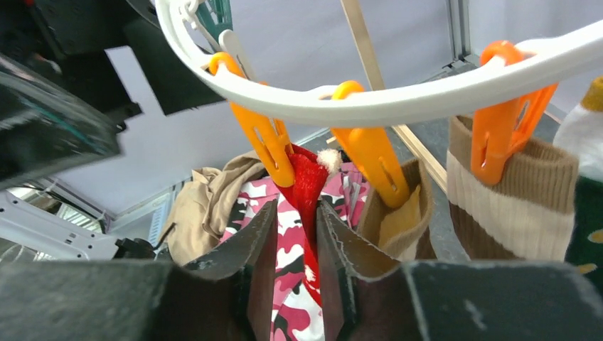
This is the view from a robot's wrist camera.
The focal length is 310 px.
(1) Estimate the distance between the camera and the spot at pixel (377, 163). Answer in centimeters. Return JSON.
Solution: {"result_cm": 12.0}
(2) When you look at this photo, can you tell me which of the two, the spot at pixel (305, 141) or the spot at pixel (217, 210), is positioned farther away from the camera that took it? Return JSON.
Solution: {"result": "spot at pixel (305, 141)"}
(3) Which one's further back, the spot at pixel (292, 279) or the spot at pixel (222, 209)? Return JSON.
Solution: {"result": "spot at pixel (222, 209)"}
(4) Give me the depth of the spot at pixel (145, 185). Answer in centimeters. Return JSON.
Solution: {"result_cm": 82.8}
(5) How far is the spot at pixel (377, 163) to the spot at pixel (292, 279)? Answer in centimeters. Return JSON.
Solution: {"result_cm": 38.3}
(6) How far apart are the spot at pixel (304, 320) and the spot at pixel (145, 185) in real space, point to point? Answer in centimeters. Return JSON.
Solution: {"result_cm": 61.6}
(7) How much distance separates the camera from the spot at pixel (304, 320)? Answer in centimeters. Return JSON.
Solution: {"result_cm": 41.4}
